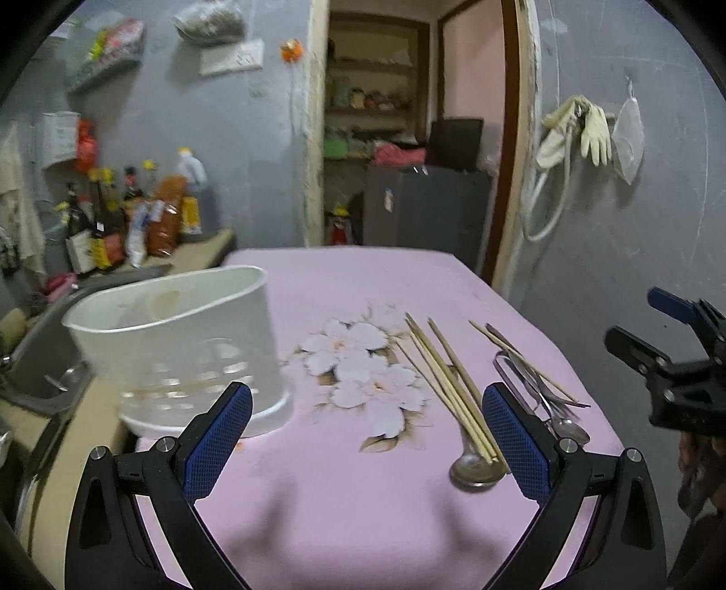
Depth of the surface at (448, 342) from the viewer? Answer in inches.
12.7 in.
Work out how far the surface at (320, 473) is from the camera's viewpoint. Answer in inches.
7.2 in.
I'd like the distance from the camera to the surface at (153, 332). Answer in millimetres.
136 mm.
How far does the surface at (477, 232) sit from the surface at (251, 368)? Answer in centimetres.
134.8 cm.
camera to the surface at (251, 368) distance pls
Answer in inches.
7.3 in.
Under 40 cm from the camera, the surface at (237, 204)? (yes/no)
No.
